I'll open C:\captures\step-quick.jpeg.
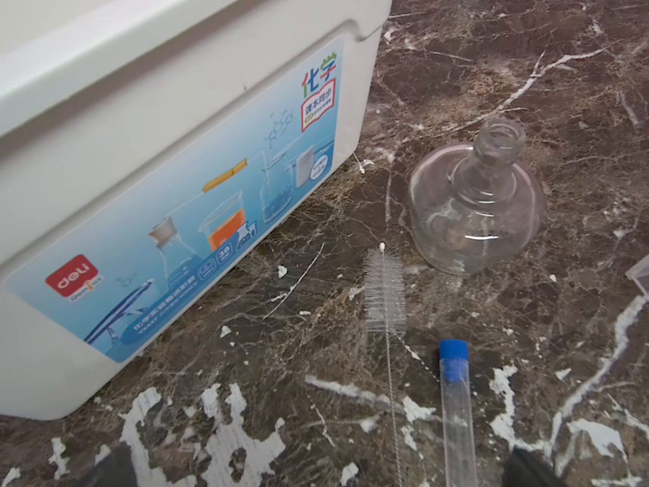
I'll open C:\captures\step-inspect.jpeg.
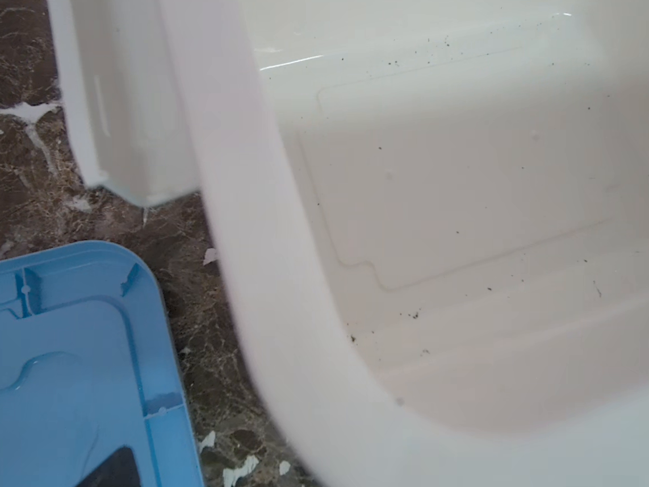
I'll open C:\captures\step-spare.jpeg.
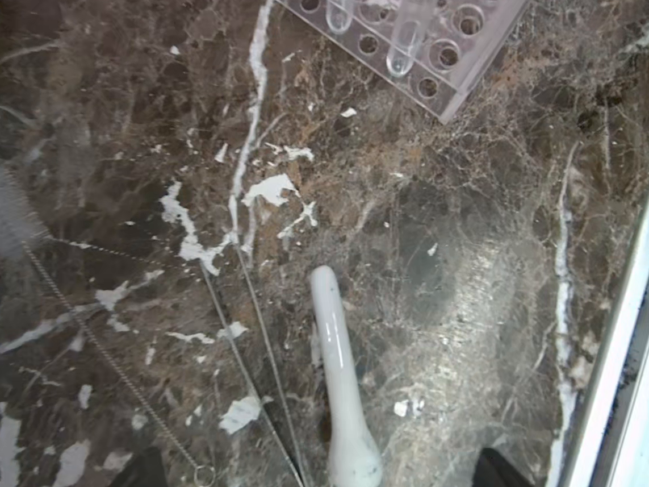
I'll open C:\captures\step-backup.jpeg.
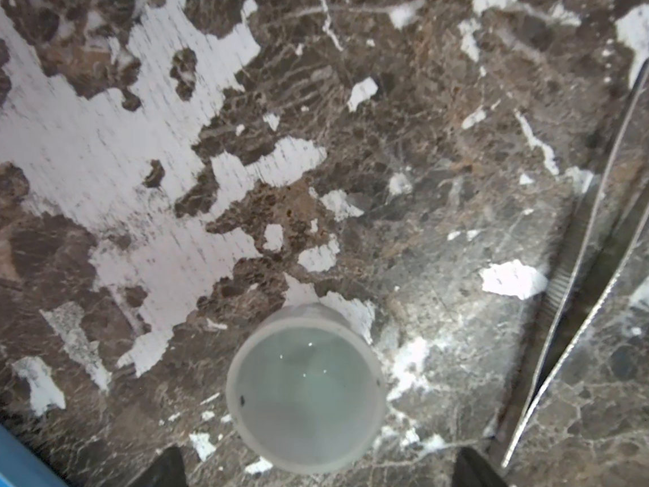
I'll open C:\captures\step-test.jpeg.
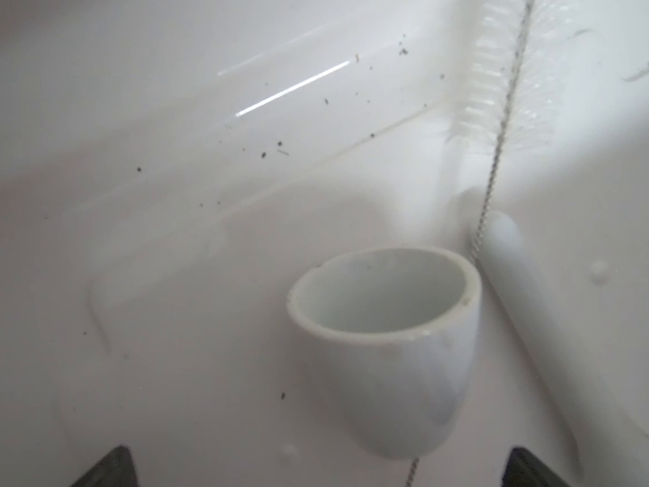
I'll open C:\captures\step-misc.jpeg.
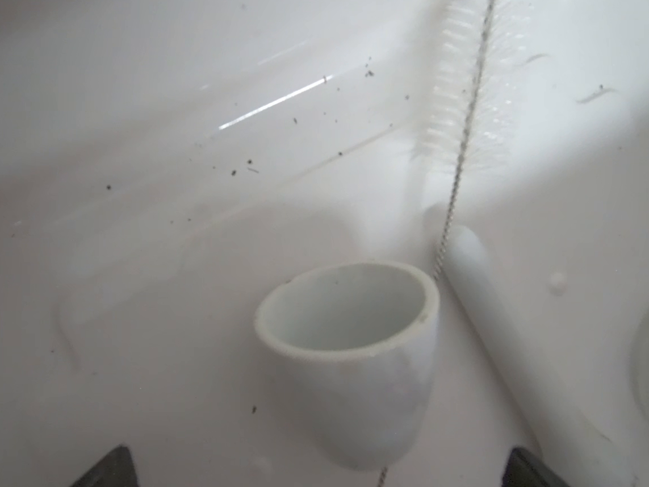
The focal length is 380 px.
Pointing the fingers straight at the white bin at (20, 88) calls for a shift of 7 cm left and 8 cm up.
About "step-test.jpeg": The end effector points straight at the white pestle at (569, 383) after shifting 8 cm right and 0 cm up.
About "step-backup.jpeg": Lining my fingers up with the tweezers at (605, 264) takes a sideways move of 10 cm right.
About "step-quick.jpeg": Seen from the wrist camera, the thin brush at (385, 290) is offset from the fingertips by 5 cm right.
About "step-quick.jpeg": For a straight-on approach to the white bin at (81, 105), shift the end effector 7 cm left and 7 cm up.
